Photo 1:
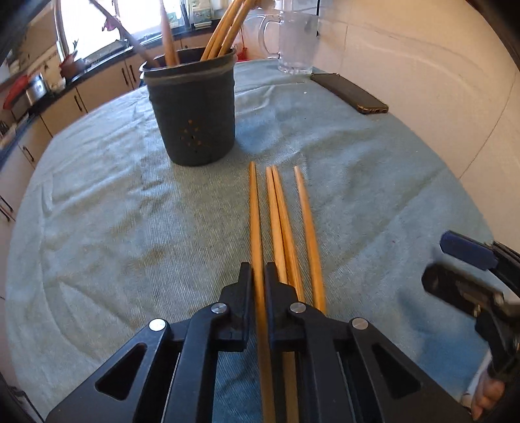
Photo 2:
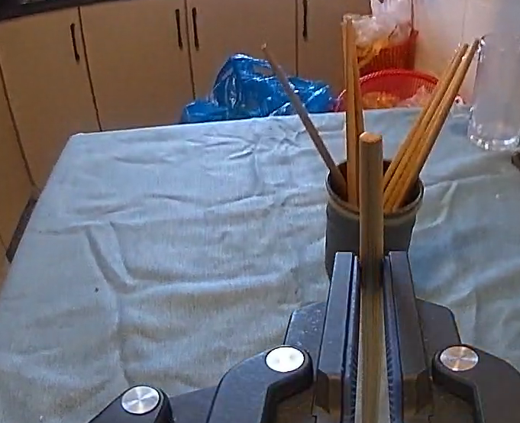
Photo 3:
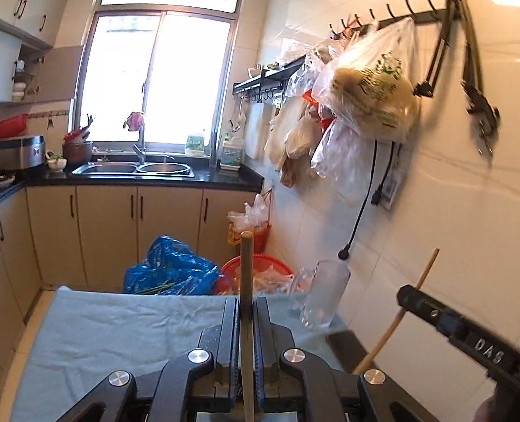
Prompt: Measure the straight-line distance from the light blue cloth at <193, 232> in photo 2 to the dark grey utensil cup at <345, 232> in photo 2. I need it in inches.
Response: 7.4

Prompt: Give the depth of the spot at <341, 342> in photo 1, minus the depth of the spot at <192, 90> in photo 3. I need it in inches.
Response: -67.5

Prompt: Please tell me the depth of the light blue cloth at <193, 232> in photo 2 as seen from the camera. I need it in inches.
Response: 19.8

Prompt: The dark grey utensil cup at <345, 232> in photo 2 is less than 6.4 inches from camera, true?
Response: no

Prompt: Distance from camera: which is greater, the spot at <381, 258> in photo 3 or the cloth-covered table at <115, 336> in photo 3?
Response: spot at <381, 258> in photo 3

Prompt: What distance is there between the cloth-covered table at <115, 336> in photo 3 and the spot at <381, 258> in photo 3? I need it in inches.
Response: 26.8

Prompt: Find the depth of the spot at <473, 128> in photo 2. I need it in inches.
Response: 24.1

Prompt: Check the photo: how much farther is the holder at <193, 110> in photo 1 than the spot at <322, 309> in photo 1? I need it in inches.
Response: 0.9

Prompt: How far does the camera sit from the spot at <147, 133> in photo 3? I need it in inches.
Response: 69.2

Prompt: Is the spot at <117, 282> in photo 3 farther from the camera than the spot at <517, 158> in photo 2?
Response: yes

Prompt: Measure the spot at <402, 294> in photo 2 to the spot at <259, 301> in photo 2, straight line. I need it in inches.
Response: 12.9

